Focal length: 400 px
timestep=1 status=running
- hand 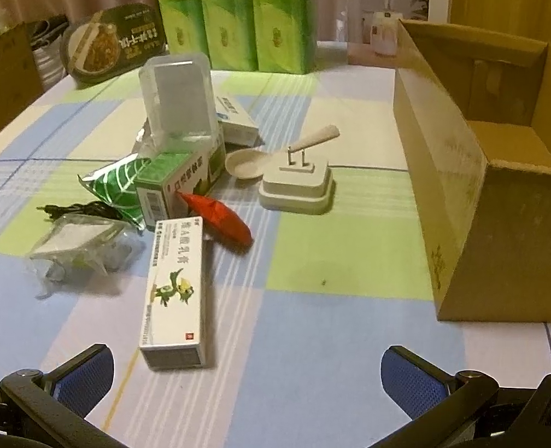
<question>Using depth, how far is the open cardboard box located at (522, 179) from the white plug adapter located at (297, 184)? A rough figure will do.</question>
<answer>Close to 20 cm.</answer>
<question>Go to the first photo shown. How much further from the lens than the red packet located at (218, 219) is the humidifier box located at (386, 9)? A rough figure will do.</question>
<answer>Depth difference is 25 cm.</answer>
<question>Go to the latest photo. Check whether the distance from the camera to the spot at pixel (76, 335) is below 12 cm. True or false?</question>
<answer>False</answer>
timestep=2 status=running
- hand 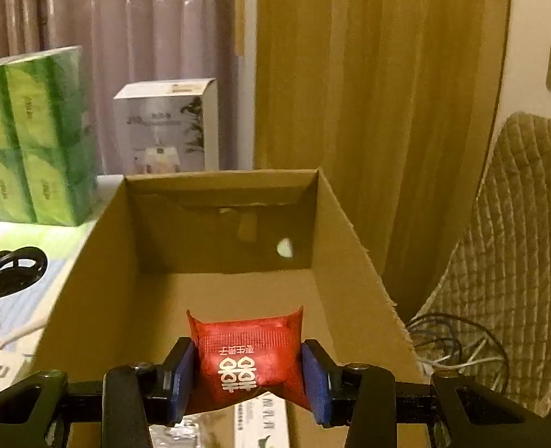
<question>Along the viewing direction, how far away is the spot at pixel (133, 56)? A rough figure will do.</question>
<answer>It's roughly 135 cm from the lens.</answer>
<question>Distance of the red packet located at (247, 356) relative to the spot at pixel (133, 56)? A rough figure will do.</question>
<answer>148 cm</answer>
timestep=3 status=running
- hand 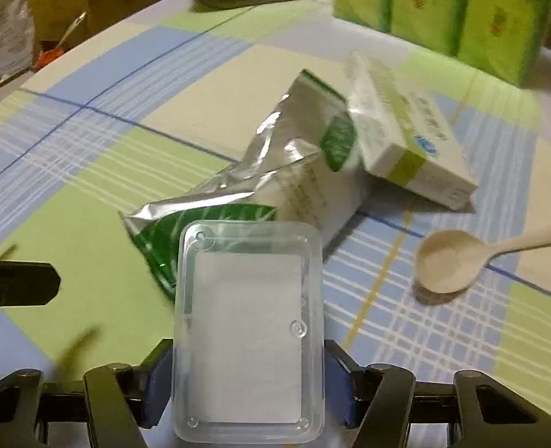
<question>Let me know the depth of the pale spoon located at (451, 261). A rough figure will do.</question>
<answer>I'd say 21 cm.</answer>
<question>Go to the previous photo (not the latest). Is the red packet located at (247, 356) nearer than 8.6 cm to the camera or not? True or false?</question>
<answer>False</answer>
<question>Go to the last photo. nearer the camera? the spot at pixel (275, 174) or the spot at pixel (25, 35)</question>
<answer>The spot at pixel (275, 174) is the nearer one.</answer>
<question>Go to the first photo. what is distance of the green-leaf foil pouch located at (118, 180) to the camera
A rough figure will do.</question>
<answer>Close to 36 cm.</answer>
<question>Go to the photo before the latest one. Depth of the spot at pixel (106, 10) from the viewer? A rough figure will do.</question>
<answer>Close to 126 cm.</answer>
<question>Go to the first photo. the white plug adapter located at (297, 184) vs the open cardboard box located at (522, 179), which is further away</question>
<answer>The white plug adapter is the more distant one.</answer>
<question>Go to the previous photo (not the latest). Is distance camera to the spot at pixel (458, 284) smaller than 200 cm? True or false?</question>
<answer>True</answer>
